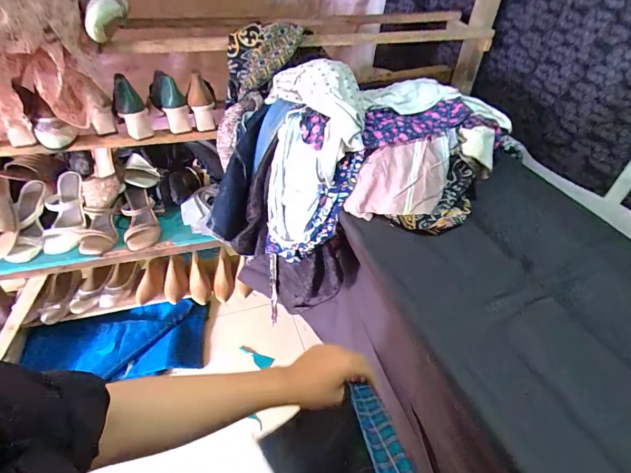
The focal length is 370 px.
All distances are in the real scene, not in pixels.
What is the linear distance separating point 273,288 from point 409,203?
45.5 centimetres

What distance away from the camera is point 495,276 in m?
0.584

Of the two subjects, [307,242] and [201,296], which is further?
[201,296]

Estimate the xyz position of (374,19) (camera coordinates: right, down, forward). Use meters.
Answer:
(0.184, -0.676, 1.140)

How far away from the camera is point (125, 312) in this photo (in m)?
1.386

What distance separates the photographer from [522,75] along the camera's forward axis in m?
1.063

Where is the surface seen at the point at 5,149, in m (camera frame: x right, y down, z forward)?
(-0.718, -0.201, 0.845)

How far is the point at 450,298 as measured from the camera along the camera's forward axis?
591mm

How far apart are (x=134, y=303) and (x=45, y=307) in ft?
0.846

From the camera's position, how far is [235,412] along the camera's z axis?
40.6cm

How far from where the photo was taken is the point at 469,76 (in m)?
1.158

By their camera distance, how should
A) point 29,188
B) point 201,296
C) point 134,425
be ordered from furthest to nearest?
point 201,296 → point 29,188 → point 134,425

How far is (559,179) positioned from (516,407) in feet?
2.078

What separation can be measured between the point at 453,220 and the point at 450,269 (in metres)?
0.102

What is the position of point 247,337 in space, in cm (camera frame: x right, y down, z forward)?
(-30.1, 44.6, 161.8)

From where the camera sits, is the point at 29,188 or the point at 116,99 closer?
the point at 116,99

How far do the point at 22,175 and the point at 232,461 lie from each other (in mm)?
1019

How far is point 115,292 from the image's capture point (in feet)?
4.159

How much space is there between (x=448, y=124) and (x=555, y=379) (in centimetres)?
46.5

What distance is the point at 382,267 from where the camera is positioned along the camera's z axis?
2.147 feet

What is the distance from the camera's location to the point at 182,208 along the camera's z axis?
1006 mm

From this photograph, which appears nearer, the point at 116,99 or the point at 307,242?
the point at 307,242

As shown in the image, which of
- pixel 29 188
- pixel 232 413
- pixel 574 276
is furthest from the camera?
pixel 29 188
